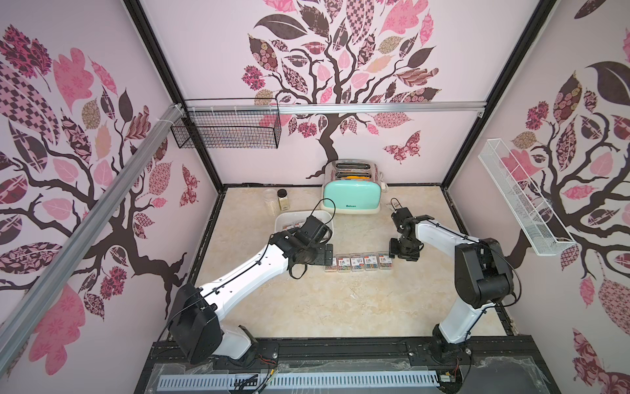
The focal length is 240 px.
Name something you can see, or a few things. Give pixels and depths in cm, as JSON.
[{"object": "white slotted cable duct", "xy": [364, 378], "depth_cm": 71.8}, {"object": "black-lidded spice jar", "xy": [284, 203], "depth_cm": 109.2}, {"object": "clear plastic jar", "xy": [271, 201], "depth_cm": 104.8}, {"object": "mint green toaster", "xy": [352, 186], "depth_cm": 99.3}, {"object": "white plastic storage box", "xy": [282, 222], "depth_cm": 102.4}, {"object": "black base rail", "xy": [508, 364], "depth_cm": 73.6}]
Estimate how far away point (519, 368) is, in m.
0.730
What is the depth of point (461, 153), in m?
1.102
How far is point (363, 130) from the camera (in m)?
1.049
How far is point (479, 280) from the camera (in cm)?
49.5
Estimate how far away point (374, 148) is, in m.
1.118
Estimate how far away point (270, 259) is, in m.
0.516
